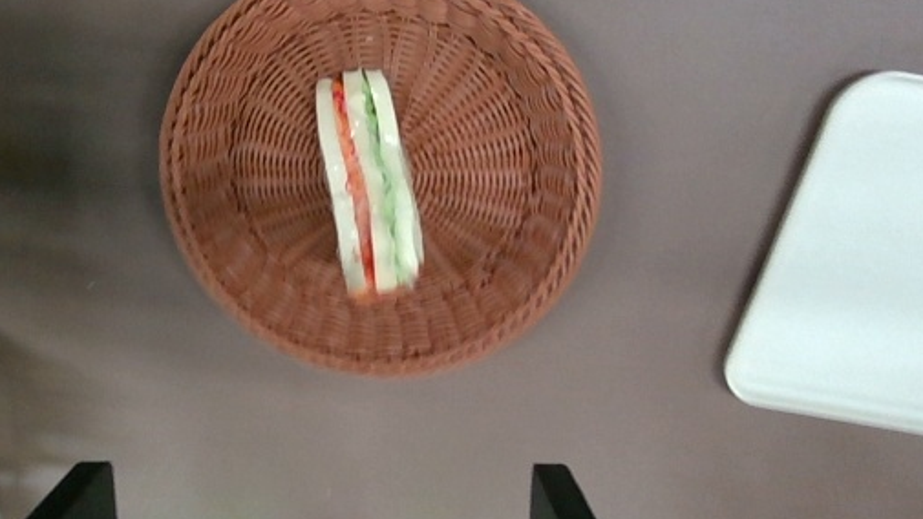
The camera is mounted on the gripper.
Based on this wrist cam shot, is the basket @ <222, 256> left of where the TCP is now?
yep
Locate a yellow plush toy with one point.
no yellow plush toy in this image
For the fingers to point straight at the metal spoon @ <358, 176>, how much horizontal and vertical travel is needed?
no metal spoon visible
